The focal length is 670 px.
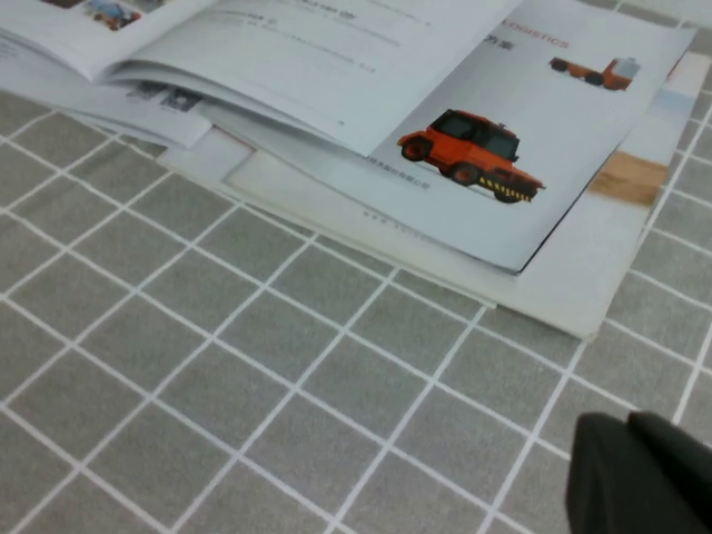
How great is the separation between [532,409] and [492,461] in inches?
1.26

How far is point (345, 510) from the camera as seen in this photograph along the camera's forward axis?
10.51 inches

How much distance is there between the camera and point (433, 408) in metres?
0.30

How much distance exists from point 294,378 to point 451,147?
18.1cm

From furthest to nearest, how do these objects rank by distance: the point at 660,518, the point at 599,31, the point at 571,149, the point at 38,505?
the point at 599,31, the point at 571,149, the point at 38,505, the point at 660,518

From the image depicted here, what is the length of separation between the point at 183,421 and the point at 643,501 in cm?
23.0

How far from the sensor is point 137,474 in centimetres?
27.2

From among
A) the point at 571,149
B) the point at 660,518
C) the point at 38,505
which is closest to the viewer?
the point at 660,518

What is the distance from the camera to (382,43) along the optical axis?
0.44 m

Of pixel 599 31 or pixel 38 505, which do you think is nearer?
pixel 38 505

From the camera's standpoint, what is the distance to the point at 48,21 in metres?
0.45

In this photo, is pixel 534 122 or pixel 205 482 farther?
pixel 534 122

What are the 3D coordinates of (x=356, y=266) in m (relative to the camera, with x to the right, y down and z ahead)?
(0.001, -0.008, 0.346)

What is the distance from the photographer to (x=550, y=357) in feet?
1.04

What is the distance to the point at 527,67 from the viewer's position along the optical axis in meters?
0.46

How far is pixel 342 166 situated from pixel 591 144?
0.506ft

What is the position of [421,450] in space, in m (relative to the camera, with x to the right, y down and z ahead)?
(0.028, 0.071, 0.284)

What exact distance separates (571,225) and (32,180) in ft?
0.97

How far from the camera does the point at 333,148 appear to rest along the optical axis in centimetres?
39.3

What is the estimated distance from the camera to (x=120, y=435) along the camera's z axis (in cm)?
28.2

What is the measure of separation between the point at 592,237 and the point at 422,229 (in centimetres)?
9.1

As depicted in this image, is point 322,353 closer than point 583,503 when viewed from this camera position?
No

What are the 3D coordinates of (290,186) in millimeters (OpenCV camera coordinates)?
(-35, -53, 378)
